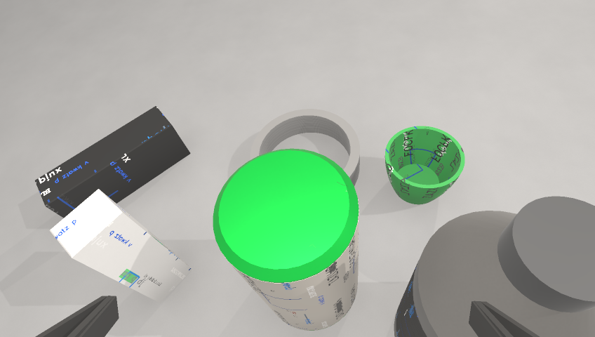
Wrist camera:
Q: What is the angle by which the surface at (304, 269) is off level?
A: 45°.
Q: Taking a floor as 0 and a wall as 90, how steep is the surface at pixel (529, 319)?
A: 56°.
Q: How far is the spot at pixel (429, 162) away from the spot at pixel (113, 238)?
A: 9 inches.
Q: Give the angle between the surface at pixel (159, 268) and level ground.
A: 90°.
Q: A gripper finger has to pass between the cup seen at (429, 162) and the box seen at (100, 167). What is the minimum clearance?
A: 7 inches.
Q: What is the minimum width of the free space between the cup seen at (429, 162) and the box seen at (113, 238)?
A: 6 inches.
